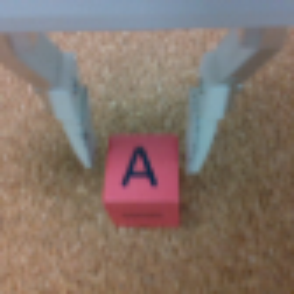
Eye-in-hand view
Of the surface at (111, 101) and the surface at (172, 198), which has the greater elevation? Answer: the surface at (172, 198)
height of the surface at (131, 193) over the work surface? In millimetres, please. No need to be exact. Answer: 35 mm
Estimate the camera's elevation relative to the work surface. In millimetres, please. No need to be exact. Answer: 187 mm
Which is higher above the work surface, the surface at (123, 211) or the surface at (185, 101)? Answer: the surface at (123, 211)
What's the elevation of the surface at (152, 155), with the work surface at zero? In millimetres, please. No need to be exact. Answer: 35 mm
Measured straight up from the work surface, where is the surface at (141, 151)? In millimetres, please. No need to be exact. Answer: 36 mm
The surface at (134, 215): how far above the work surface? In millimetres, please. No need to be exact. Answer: 17 mm
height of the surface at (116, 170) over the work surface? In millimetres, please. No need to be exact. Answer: 35 mm
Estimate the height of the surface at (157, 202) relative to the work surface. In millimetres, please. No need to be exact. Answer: 34 mm
